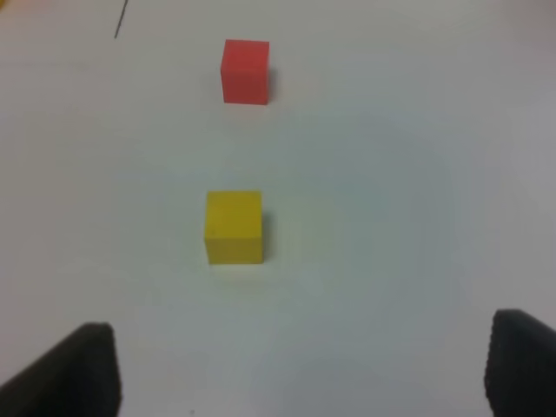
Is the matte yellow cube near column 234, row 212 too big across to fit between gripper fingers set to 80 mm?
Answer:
No.
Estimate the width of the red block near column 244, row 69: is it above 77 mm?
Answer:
No.
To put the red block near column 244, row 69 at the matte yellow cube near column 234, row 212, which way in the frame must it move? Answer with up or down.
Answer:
down
